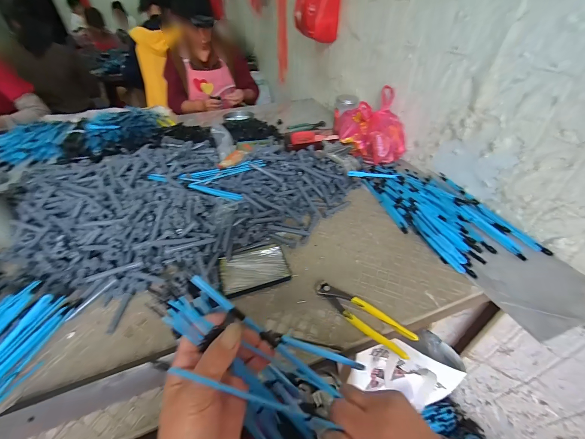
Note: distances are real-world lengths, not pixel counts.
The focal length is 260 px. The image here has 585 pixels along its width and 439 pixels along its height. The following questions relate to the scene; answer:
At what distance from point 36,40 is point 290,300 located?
6.720 feet

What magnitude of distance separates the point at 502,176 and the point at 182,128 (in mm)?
972

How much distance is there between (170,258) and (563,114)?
0.754m

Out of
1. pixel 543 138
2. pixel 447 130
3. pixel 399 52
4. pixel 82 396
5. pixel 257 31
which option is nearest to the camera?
pixel 82 396

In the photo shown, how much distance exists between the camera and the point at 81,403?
1.076 ft

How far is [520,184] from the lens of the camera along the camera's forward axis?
0.525 meters

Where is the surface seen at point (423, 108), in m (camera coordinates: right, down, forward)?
(0.367, -0.312, 0.717)

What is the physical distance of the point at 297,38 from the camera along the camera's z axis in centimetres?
133.2

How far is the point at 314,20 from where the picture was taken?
961 millimetres

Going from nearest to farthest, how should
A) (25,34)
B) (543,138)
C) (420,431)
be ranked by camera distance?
(420,431), (543,138), (25,34)

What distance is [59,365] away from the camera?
14.69 inches

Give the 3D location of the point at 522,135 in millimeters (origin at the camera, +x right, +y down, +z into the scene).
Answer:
(450, -164, 500)

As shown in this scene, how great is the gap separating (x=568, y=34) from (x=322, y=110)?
2.923 feet

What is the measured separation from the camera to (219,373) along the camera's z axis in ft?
0.649

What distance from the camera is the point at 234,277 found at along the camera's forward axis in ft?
1.634

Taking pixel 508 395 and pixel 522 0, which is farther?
pixel 508 395

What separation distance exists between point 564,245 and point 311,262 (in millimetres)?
477

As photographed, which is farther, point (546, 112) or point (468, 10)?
point (468, 10)

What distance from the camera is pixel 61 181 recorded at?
0.602 metres

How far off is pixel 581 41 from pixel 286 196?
573 millimetres

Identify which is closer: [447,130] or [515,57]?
[515,57]

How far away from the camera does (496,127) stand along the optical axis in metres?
0.545

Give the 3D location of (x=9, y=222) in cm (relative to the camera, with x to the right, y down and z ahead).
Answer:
(-61.1, 0.6, 55.2)
